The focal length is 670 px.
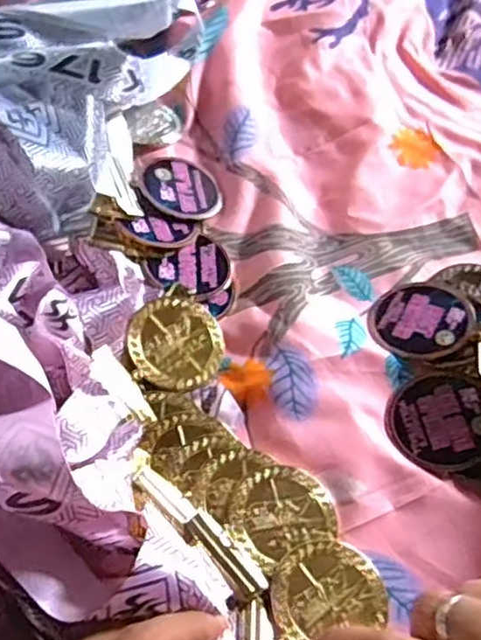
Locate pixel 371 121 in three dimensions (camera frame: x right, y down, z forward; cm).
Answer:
(8.0, -12.3, 43.1)

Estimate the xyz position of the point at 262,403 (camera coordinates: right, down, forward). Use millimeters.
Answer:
(10, 42, 333)

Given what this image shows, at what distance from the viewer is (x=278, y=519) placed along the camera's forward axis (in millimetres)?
306

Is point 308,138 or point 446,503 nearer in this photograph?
point 446,503

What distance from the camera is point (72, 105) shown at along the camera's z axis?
14.33 inches

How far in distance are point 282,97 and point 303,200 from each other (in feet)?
0.281

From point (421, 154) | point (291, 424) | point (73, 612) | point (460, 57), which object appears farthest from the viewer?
point (460, 57)

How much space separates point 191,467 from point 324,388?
0.079 metres

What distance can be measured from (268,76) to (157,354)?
0.734 ft

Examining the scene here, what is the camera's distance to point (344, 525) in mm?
314

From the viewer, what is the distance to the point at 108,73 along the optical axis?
0.366 meters

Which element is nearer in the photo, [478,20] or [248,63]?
[248,63]

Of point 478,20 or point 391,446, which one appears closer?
point 391,446

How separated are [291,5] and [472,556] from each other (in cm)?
38.6

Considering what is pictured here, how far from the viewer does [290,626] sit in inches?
11.11

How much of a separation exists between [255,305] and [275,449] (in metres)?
0.082

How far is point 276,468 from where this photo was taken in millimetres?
317

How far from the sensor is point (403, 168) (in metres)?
0.422

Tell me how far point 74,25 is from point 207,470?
0.281 meters

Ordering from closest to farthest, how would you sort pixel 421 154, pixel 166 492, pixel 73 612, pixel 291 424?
1. pixel 73 612
2. pixel 166 492
3. pixel 291 424
4. pixel 421 154

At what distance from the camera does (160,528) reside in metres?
0.283

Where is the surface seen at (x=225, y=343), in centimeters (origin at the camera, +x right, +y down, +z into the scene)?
(-0.9, 1.3, 35.6)

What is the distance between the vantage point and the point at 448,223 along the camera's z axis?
0.408 meters
